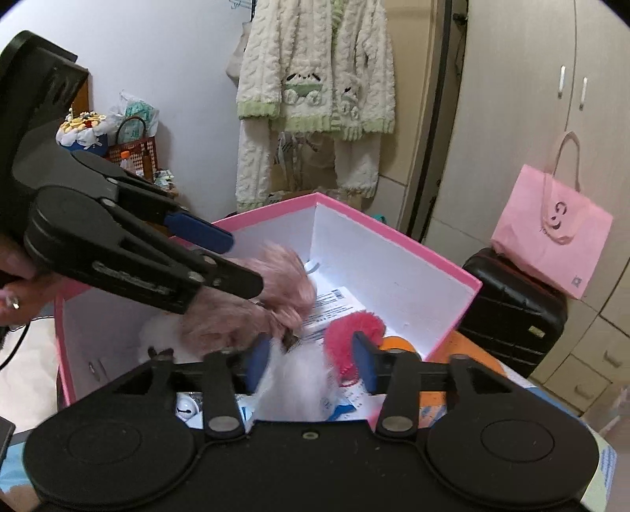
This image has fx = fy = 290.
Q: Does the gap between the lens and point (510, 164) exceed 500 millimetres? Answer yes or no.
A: yes
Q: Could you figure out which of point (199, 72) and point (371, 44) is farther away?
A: point (199, 72)
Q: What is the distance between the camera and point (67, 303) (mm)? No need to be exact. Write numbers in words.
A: one hundred sixty-four millimetres
